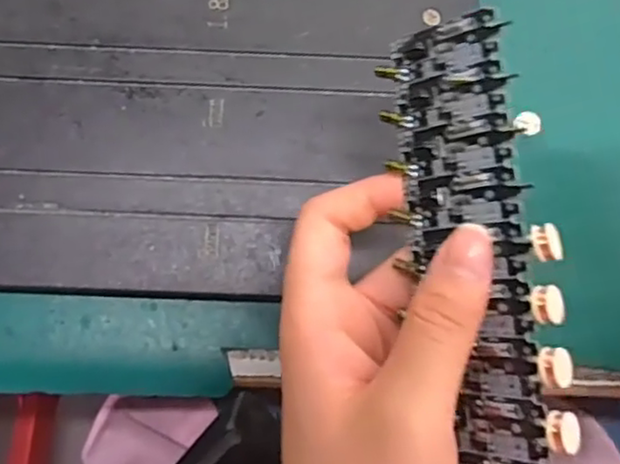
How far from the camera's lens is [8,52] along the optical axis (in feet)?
0.797

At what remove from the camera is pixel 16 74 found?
242mm

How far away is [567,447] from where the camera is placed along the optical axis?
0.175 metres

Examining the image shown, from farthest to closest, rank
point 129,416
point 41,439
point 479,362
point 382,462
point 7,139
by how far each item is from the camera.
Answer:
1. point 41,439
2. point 129,416
3. point 7,139
4. point 479,362
5. point 382,462

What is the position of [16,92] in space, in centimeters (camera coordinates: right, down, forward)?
(-11.6, -5.6, 24.2)

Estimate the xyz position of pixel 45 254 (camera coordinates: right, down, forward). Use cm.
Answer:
(-9.9, 0.8, 23.4)

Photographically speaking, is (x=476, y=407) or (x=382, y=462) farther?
(x=476, y=407)

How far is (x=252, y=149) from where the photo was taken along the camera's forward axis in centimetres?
25.0

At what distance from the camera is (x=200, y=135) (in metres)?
0.248

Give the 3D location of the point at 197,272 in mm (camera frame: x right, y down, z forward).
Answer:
(-43, 14, 240)

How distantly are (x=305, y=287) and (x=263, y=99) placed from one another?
0.088m

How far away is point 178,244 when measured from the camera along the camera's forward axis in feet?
0.790

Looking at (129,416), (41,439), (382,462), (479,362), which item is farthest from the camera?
(41,439)

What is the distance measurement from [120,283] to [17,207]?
4.9 centimetres

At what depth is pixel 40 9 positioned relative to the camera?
24.8 centimetres

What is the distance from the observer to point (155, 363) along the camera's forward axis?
0.815ft

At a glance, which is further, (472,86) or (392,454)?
(472,86)

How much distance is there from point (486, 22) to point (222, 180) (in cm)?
11.0

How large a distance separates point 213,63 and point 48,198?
0.083m

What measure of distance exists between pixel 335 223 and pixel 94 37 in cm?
12.8

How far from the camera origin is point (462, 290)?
184 millimetres

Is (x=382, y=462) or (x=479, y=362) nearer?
(x=382, y=462)

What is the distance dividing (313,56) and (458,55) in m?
0.075
